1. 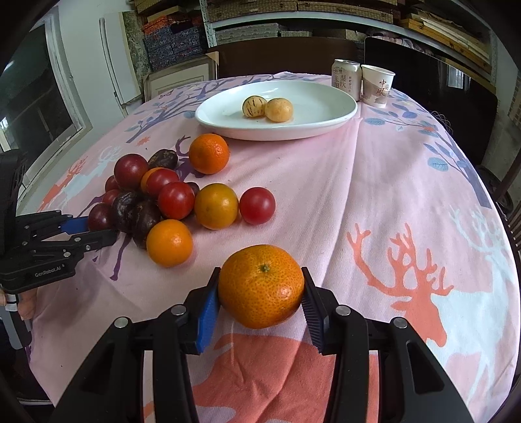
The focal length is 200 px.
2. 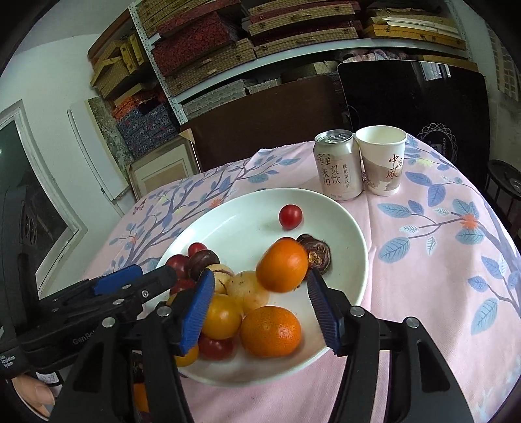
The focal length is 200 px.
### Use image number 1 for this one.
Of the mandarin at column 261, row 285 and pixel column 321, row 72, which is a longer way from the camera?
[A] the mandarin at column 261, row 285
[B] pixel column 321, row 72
B

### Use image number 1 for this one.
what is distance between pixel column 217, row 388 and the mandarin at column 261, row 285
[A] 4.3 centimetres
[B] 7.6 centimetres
B

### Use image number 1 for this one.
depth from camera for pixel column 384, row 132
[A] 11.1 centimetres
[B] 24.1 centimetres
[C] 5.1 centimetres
B

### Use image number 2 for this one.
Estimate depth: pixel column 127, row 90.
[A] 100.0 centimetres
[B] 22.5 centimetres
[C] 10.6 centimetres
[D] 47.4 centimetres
A

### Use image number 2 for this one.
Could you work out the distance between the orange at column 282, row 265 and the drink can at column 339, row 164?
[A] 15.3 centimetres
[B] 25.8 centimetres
A

